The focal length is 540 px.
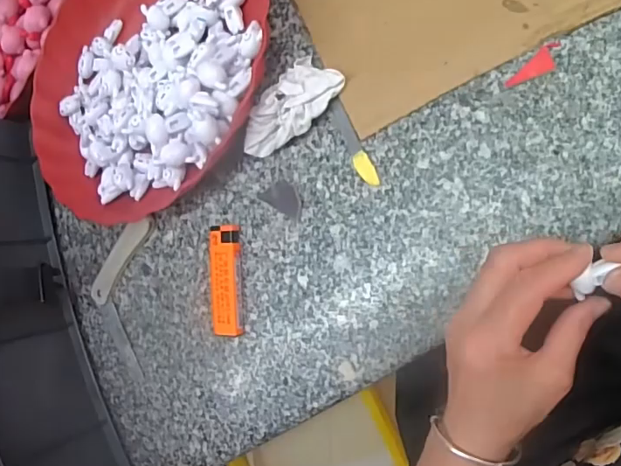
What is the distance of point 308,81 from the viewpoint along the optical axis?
360mm

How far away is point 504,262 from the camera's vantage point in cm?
26.7

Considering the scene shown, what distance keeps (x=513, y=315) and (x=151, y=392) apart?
32.8 cm

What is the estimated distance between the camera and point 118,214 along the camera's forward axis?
0.43 meters

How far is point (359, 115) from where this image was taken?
364 mm

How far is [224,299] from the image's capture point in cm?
39.5

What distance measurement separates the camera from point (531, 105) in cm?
32.2

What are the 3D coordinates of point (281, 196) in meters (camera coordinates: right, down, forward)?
(-0.021, -0.026, 0.387)

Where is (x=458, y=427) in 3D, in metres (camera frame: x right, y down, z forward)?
(0.079, 0.109, 0.279)

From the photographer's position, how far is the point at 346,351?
37.2cm

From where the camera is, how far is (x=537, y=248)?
26.5 centimetres

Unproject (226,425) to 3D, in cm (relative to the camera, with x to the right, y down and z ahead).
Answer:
(-7.5, 15.0, 41.4)

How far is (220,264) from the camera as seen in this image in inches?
15.58
